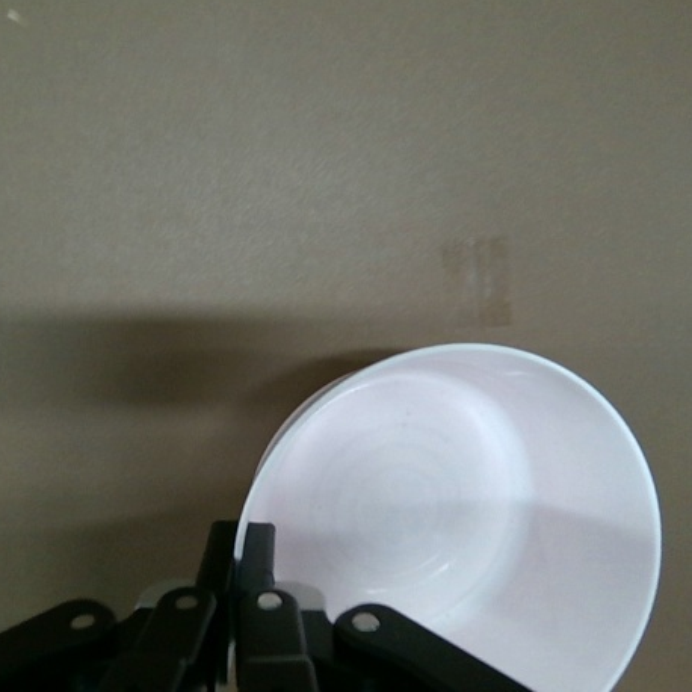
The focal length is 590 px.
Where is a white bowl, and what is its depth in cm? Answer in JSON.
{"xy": [460, 487], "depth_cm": 18.4}
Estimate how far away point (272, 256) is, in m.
0.181
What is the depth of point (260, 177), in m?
0.178
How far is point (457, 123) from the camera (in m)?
0.182
